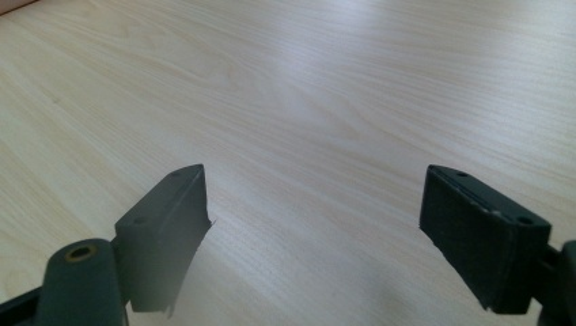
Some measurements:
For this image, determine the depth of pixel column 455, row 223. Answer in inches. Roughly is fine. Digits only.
3
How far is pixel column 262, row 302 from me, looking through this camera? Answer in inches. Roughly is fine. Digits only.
5
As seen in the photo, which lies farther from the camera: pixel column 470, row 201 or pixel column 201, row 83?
pixel column 201, row 83
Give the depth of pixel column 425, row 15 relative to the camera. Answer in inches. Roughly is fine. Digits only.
11
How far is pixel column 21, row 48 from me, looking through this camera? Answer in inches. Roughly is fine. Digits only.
11
